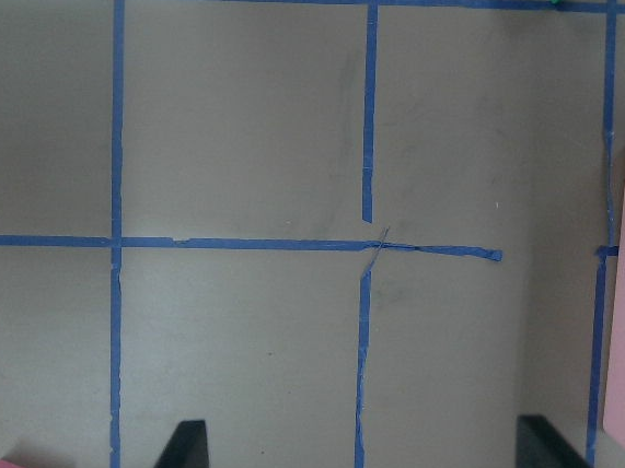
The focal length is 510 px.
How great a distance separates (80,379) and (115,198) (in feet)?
0.596

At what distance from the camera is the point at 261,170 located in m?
0.496

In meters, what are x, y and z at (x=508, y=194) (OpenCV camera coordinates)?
(0.193, -0.039, 0.499)

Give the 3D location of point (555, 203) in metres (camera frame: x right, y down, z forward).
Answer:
(0.240, -0.030, 0.499)

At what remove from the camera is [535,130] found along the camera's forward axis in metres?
0.498

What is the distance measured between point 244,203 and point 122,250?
127mm

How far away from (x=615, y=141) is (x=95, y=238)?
1.703 feet

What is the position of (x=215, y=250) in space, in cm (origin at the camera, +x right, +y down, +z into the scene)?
(-9.5, 1.7, 49.7)

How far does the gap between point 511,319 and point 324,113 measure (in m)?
0.275

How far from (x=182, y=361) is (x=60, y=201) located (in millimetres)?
195

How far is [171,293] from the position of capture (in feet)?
1.631

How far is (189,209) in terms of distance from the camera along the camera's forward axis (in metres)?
0.496

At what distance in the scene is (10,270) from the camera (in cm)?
49.6

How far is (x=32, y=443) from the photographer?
1.635 ft

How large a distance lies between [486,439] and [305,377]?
19.2 cm

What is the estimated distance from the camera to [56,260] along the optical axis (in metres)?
0.496

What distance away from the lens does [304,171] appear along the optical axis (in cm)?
49.7

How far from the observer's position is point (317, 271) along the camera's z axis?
49.8cm
